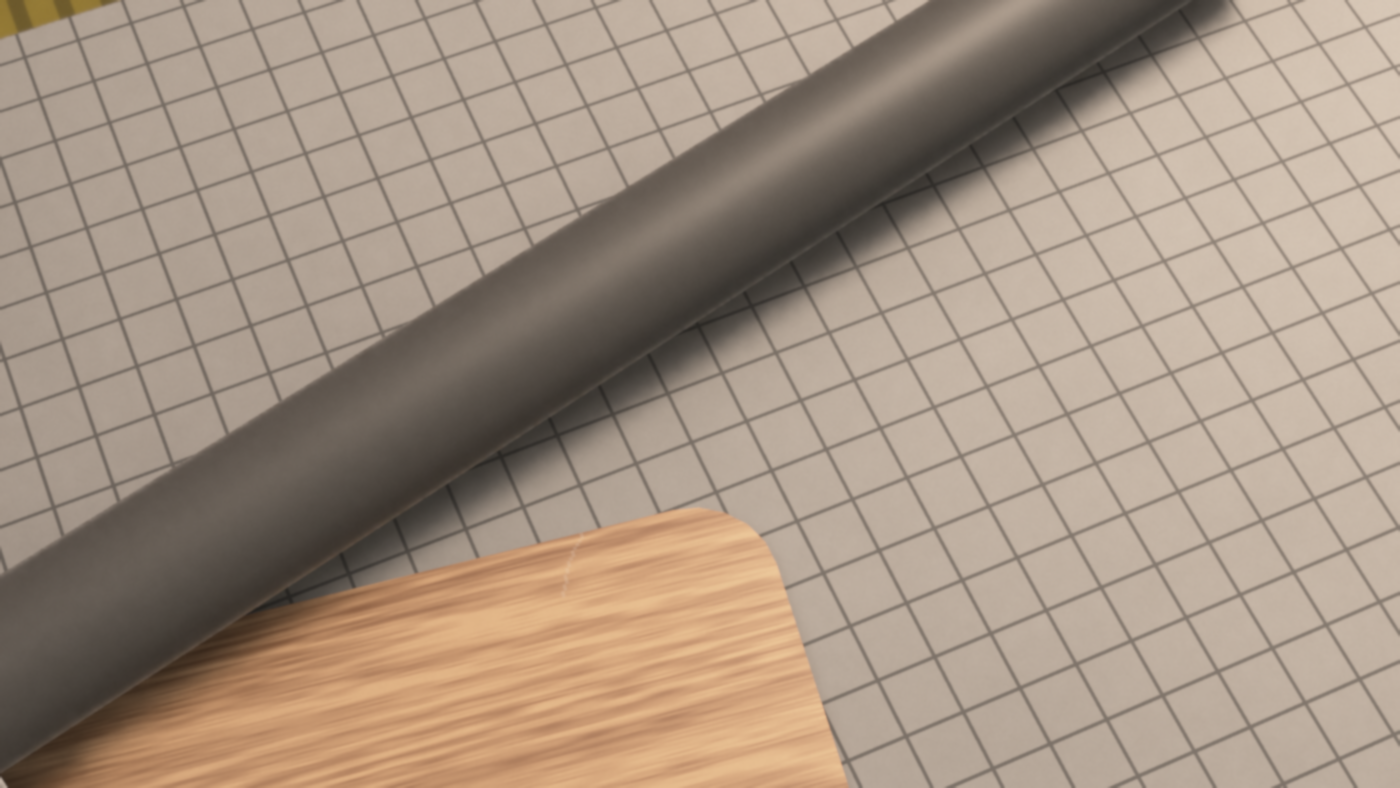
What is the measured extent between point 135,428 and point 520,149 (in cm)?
8.3

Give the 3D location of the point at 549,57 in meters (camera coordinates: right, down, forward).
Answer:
(-0.027, -0.061, 0.396)

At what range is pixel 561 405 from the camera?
0.349m

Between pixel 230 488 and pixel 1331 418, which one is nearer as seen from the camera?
pixel 230 488

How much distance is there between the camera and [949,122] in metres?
0.366

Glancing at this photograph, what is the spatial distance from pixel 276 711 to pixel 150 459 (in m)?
0.050

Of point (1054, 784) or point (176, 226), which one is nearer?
point (1054, 784)

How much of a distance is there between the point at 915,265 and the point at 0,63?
169 millimetres

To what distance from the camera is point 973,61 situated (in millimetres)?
367

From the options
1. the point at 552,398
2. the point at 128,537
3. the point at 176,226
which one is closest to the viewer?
the point at 128,537

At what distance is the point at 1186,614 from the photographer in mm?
346

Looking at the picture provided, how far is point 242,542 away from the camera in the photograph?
323 mm

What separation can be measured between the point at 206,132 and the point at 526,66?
5.8 cm

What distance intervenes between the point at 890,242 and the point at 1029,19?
4.5 cm

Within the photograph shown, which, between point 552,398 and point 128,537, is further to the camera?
point 552,398

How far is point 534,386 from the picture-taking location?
34.0 centimetres

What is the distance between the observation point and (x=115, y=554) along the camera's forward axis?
12.56 inches

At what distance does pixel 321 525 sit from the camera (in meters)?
0.329

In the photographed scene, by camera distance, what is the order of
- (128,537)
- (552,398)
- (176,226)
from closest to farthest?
(128,537), (552,398), (176,226)

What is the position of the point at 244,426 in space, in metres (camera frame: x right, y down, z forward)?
(-0.070, 0.005, 0.335)

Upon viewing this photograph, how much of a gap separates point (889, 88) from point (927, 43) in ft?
0.038

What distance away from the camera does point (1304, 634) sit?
1.131 feet

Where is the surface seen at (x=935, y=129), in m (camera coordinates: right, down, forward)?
(0.040, -0.045, 0.365)
